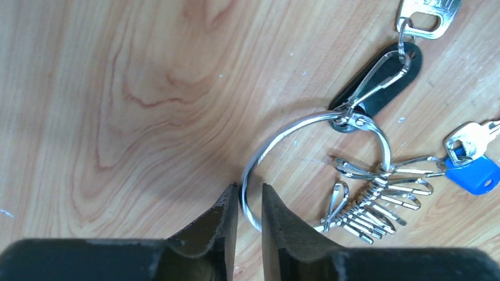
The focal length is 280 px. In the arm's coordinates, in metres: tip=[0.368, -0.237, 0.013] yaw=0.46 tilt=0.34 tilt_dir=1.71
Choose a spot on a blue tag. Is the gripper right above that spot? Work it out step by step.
Blue tag: at (479, 175)
Spot straight below the gripper: (249, 186)
Gap right in the image ~ 0.141 m
Gap up in the image ~ -0.002 m
Image right, in the arm's axes = (cos(yaw), sin(yaw)) = (cos(0.46), sin(0.46)) = (0.896, 0.444)
Image up, in the arm's axes = (-sin(yaw), cos(yaw)) = (-0.444, 0.896)
Move = gap right * image right + gap up * image up = 0.141 * (0.896, 0.444) + (-0.002) * (-0.444, 0.896) = (0.127, 0.061) m
Goal = tip + move = (0.368, -0.237) + (0.127, 0.061) = (0.495, -0.176) m
Length of the move = sqrt(0.127**2 + 0.061**2) = 0.141 m
Lined up (within 0.02 m)? 0.141 >= 0.02, so no
